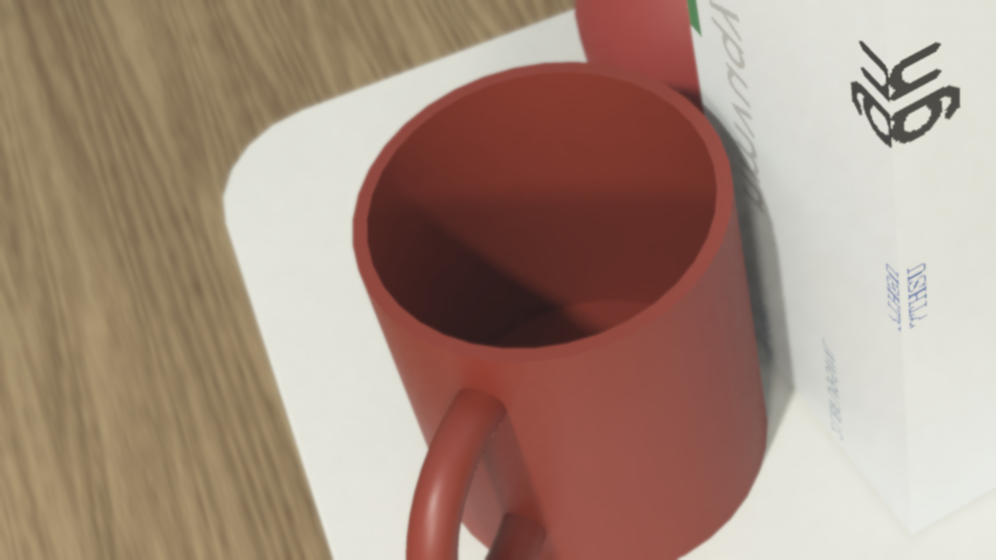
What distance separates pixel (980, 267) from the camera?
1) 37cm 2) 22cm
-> 1
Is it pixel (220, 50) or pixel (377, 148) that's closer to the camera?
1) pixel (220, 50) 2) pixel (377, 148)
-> 2
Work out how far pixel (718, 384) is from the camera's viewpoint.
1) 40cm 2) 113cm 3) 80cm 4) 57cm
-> 1
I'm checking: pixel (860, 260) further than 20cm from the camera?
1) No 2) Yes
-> 2
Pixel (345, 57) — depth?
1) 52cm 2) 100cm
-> 2
